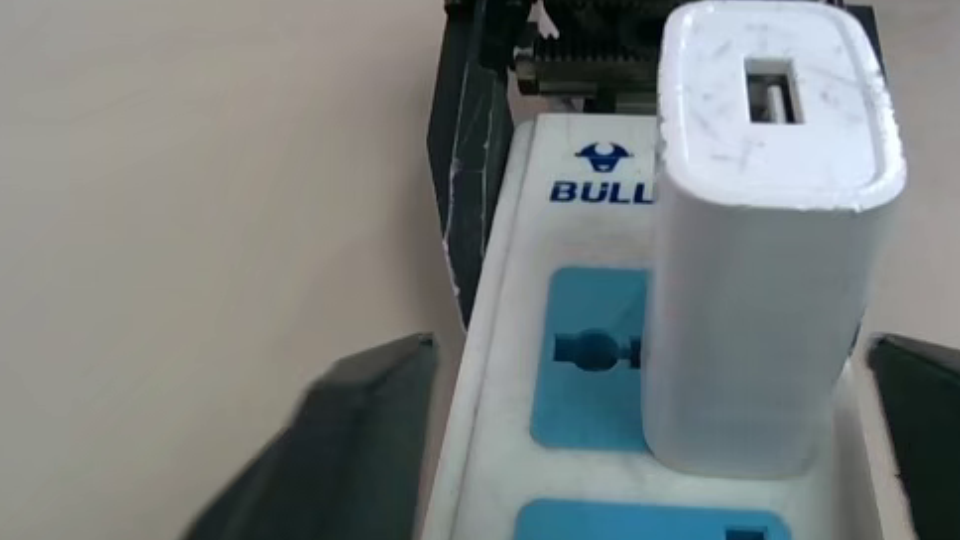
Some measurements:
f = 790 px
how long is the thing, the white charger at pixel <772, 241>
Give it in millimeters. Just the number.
58
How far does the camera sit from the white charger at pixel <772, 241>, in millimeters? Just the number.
73
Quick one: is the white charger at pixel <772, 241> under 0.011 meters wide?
no
